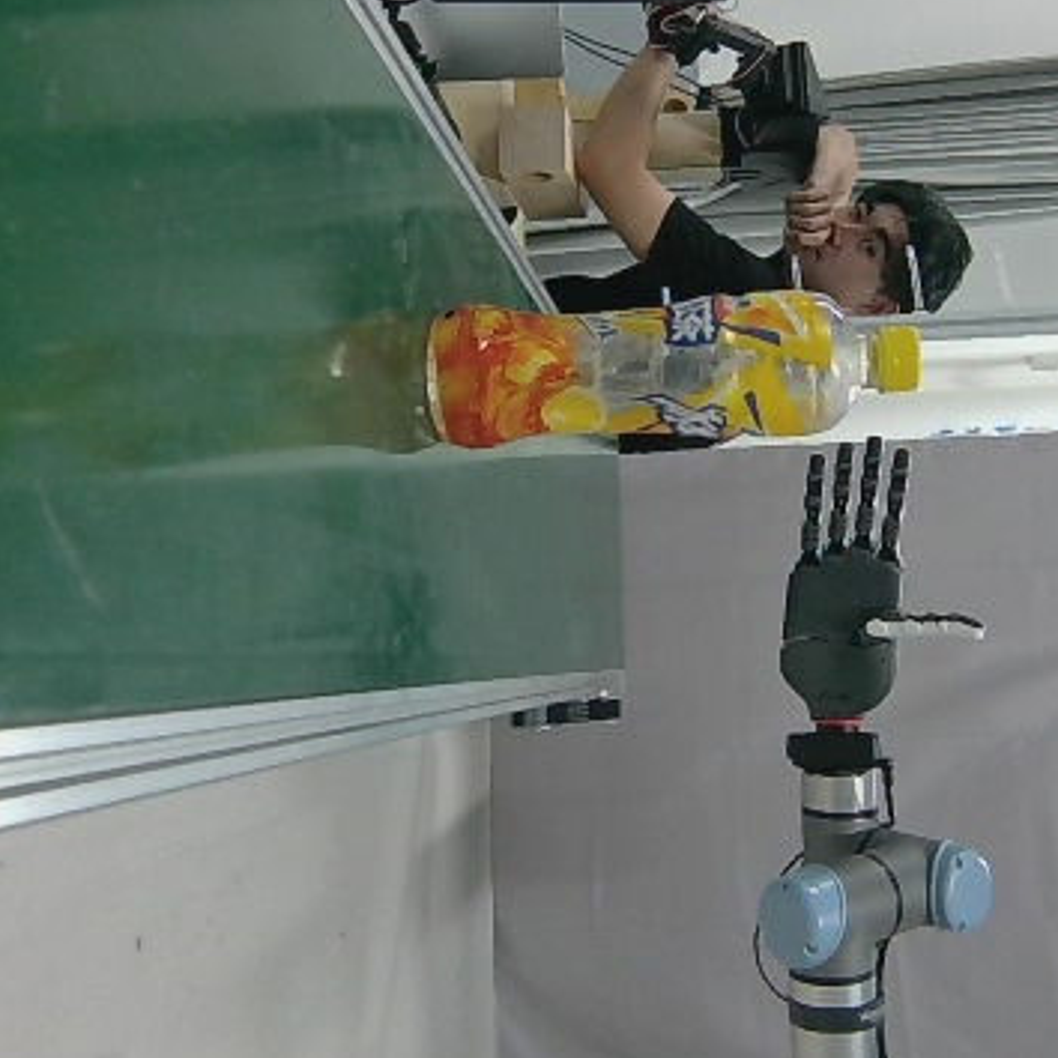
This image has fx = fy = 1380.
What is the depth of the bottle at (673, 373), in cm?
66.3
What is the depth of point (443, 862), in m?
1.42
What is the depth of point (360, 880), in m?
1.13
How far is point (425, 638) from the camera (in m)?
0.60
